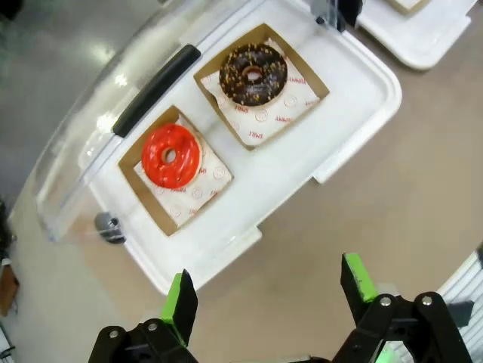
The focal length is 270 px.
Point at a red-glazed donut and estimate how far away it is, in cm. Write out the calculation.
Position in the image: (168, 174)
Opposite edges: (149, 178), (193, 135)
Size in the image = √((193 - 149)² + (178 - 135)²) = 62 px
Physical size ≈ 8.7 cm
Depth = focal length · physical size / size in the image = 270 · 8.7 / 62 = 37.9 cm
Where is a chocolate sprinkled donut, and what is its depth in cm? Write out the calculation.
Position in the image: (253, 69)
Opposite edges: (219, 74), (287, 74)
Size in the image = 287 - 219 = 68 px
Physical size ≈ 8.9 cm
Depth = focal length · physical size / size in the image = 270 · 8.9 / 68 = 35.3 cm
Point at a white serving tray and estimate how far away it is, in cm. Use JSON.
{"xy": [363, 101], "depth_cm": 33.1}
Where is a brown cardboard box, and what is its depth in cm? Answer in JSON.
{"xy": [257, 35], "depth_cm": 34.6}
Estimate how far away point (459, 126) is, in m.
0.305
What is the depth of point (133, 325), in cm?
43.0
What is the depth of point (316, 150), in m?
0.349
